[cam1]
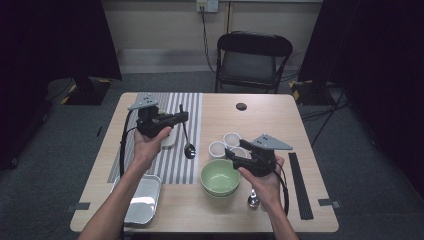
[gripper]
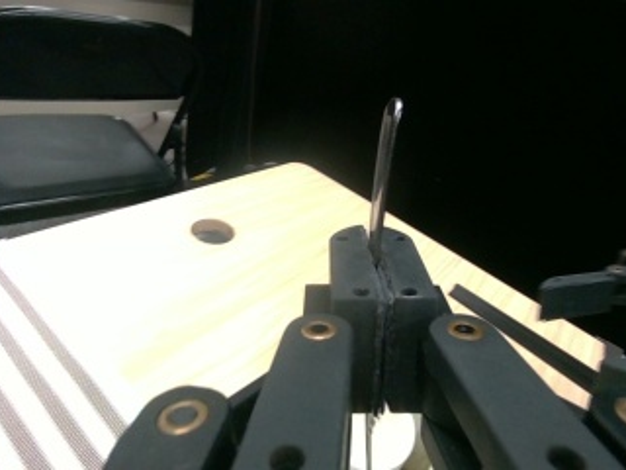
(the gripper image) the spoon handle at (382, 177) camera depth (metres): 0.097
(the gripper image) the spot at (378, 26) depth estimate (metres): 1.204
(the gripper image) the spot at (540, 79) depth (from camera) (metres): 0.985
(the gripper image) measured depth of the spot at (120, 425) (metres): 0.289
